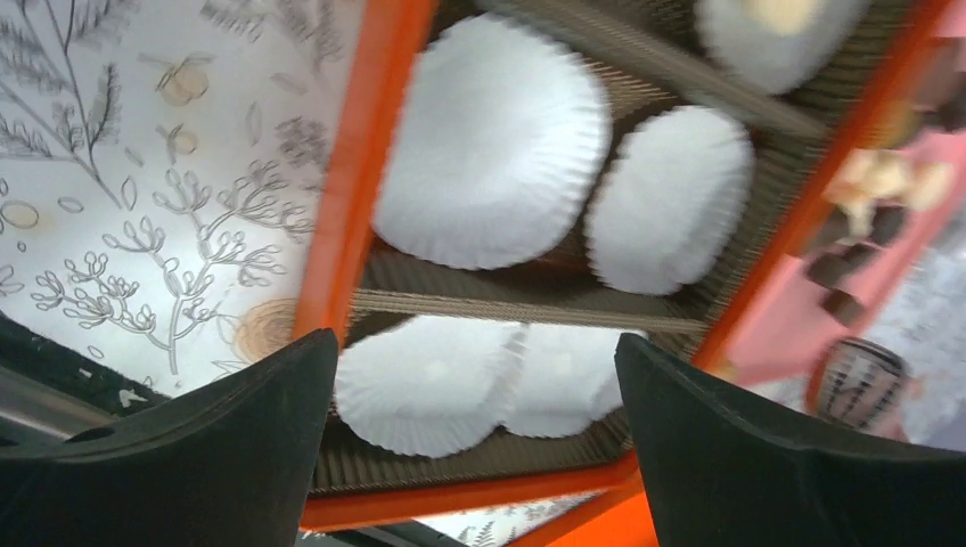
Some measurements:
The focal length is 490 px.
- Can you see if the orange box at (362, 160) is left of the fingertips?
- yep
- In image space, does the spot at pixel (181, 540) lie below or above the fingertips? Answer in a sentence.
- The spot at pixel (181, 540) appears below the fingertips in the image.
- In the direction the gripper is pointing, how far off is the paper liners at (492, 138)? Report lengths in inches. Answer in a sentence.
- In the gripper's forward direction, the gap from the tips to the paper liners at (492, 138) measures 3.3 inches.
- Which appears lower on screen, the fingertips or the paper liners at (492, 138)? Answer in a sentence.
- The fingertips are lower in the photo.
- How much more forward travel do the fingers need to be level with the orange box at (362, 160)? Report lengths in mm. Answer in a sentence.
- The along-axis distance from the fingertips to the orange box at (362, 160) works out to 32 millimeters.
